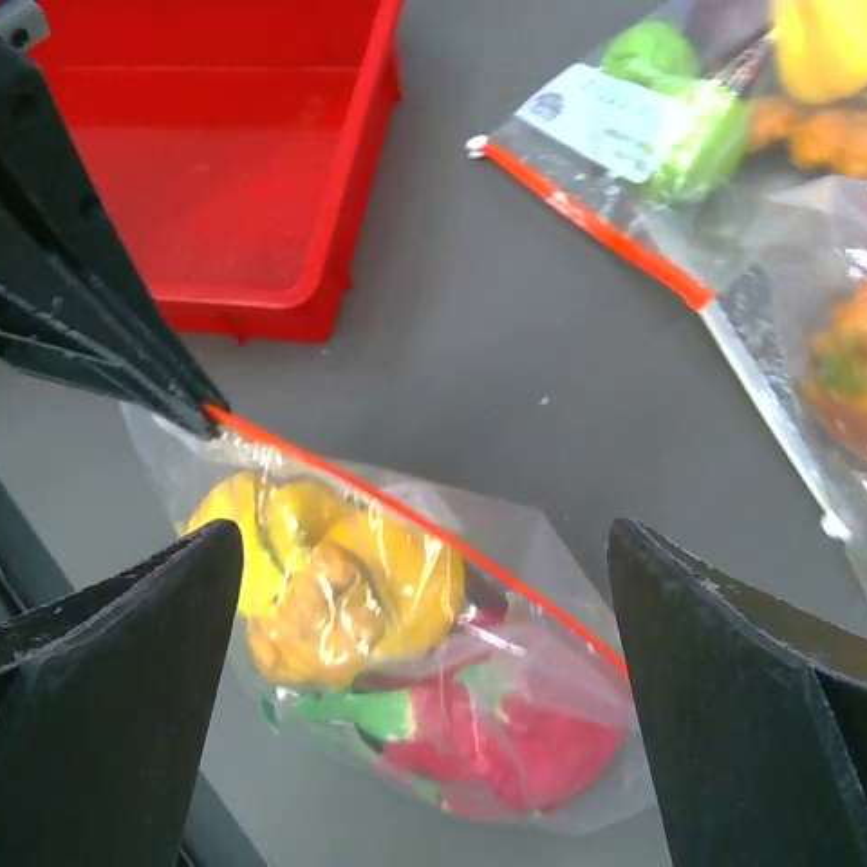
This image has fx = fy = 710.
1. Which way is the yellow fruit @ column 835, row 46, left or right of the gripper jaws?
Right.
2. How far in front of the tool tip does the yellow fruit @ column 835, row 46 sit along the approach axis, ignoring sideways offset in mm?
372 mm.
